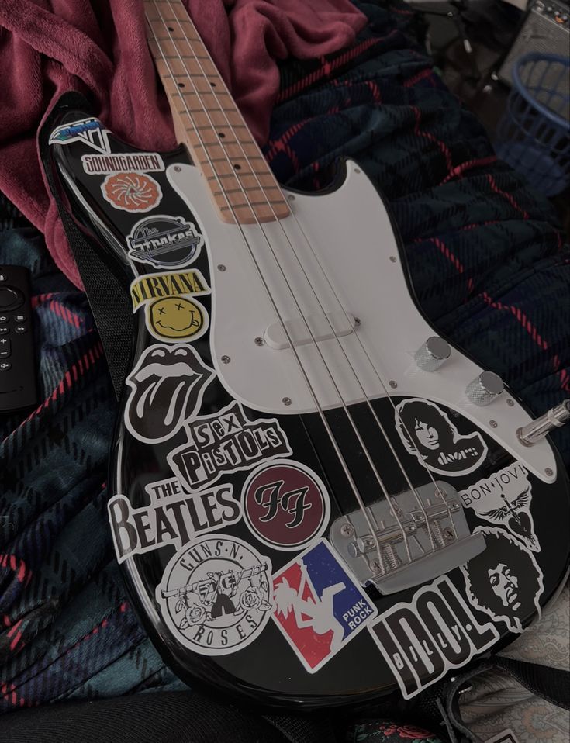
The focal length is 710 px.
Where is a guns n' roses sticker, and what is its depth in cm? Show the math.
Location: (216, 595)
Edges: (198, 652), (236, 537)
Size in pixels = √((236 − 198)² + (652 − 537)²) = 121 px
Actual size ≈ 7.5 cm
Distance from the camera = focal length × actual size / size in pixels = 710 × 7.5 / 121 = 44.0 cm
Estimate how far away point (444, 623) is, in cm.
44.9
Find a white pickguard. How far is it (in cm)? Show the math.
Location: (343, 300)
Edges: (170, 179), (554, 477)
Size in pixels = √((554 − 170)² + (477 − 179)²) = 486 px
Actual size ≈ 39.4 cm
Distance from the camera = focal length × actual size / size in pixels = 710 × 39.4 / 486 = 57.6 cm
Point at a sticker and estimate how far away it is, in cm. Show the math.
Location: (318, 606)
Edges: (313, 547), (324, 663)
Size in pixels = √((324 − 313)² + (663 − 547)²) = 117 px
Actual size ≈ 7.3 cm
Distance from the camera = focal length × actual size / size in pixels = 710 × 7.3 / 117 = 44.3 cm
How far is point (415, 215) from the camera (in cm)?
71.0
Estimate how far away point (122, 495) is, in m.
0.462
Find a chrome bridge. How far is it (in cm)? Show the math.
Location: (407, 537)
Edges: (337, 551), (481, 534)
Size in pixels = √((481 − 337)² + (551 − 534)²) = 145 px
Actual size ≈ 9.6 cm
Distance from the camera = focal length × actual size / size in pixels = 710 × 9.6 / 145 = 47.0 cm
